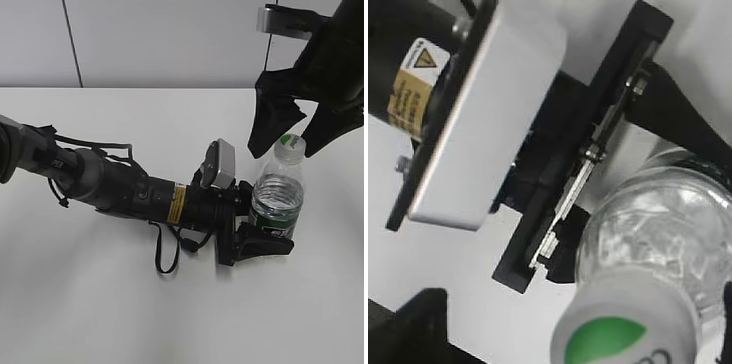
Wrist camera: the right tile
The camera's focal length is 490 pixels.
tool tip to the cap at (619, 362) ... 0.9 inches
